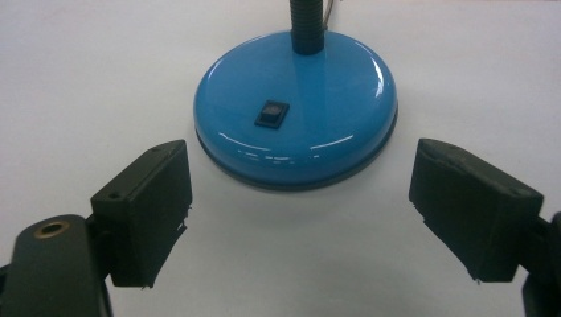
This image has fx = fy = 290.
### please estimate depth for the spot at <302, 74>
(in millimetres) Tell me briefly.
Close to 198 mm.

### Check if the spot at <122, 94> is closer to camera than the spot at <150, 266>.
no

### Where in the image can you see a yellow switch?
No yellow switch in view, so I can't say.

